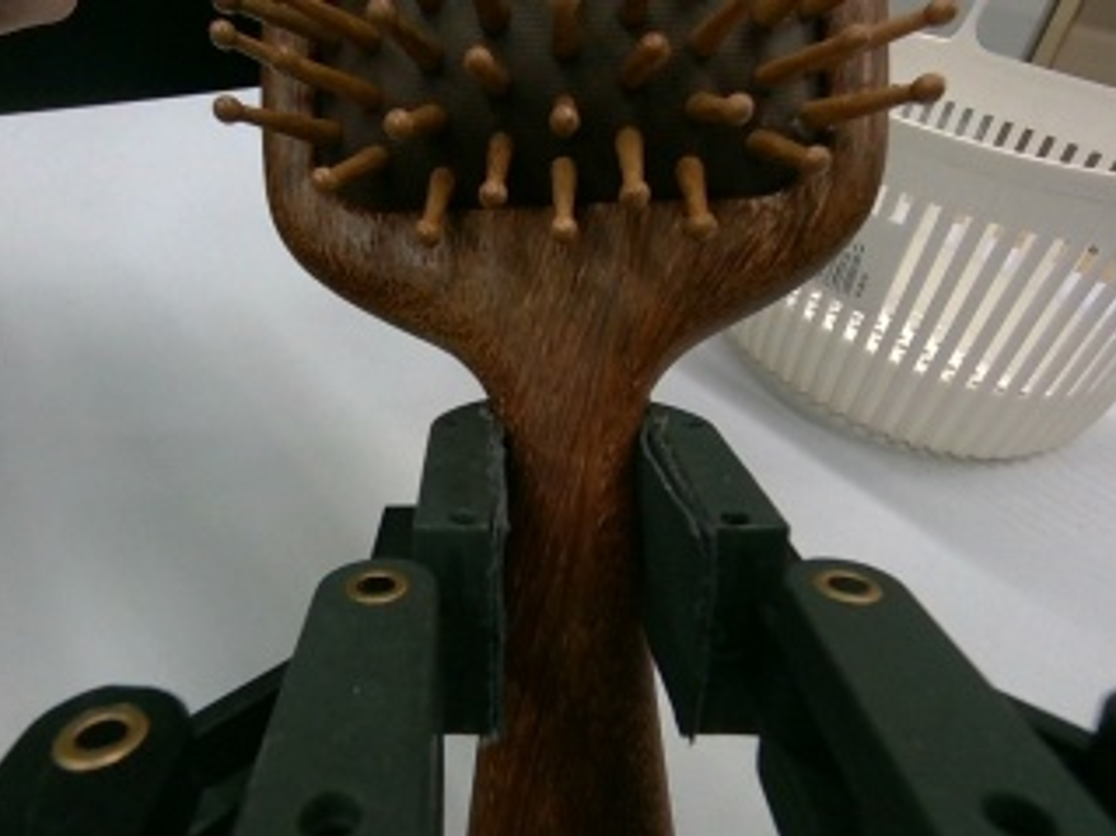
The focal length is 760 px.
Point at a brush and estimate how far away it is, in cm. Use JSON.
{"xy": [575, 169], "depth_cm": 7.7}
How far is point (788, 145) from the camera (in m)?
0.074
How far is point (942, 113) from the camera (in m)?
0.303
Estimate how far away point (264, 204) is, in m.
0.366
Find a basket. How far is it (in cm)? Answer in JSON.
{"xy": [1037, 253], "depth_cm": 20.7}
